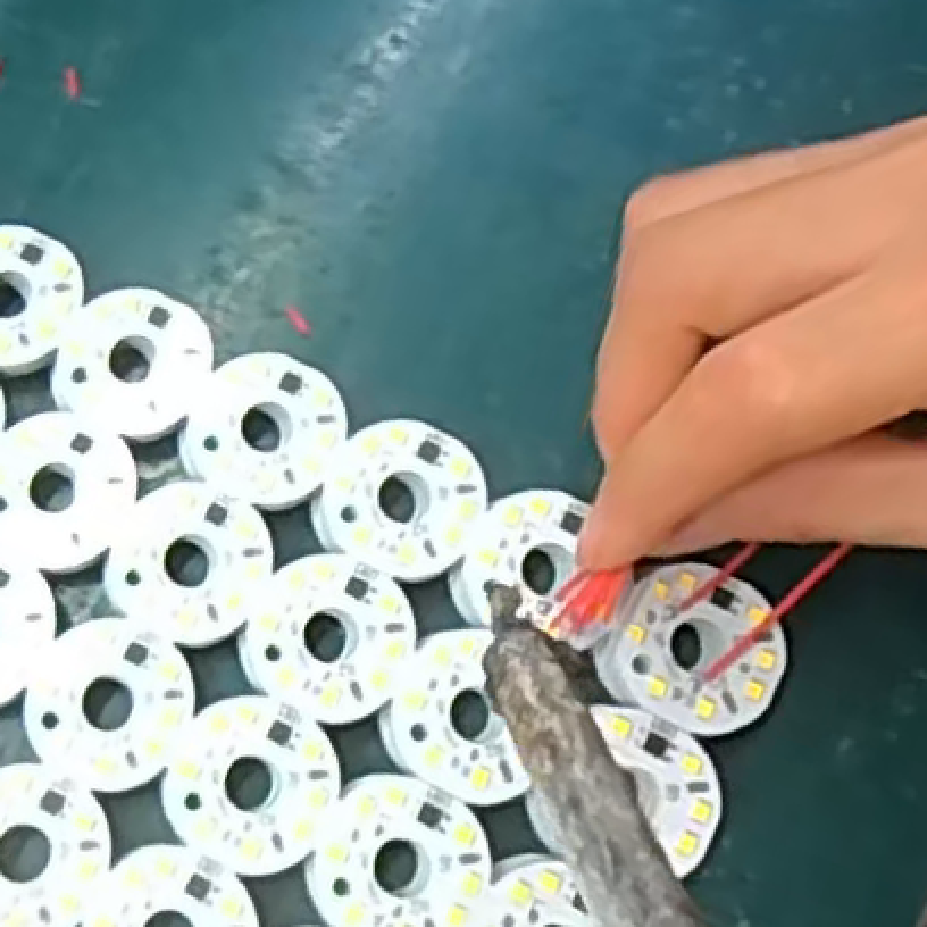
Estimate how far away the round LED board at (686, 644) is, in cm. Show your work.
Opposite edges: (618, 615), (779, 690)
Physical size ≈ 3.3 cm
Size in the image = √((779 - 618)² + (690 - 615)²) = 178 px
Focal length ≈ 1390 px
Distance from the camera = focal length · physical size / size in the image = 1390 · 3.3 / 178 = 25.8 cm
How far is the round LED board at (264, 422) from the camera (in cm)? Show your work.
Opposite edges: (197, 395), (333, 462)
Physical size ≈ 3.0 cm
Size in the image = √((333 - 197)² + (462 - 395)²) = 152 px
Distance from the camera = focal length · physical size / size in the image = 1390 · 3.0 / 152 = 27.4 cm
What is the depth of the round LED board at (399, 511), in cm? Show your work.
Opposite edges: (333, 465), (471, 535)
Physical size ≈ 3.0 cm
Size in the image = √((471 - 333)² + (535 - 465)²) = 155 px
Distance from the camera = focal length · physical size / size in the image = 1390 · 3.0 / 155 = 26.9 cm
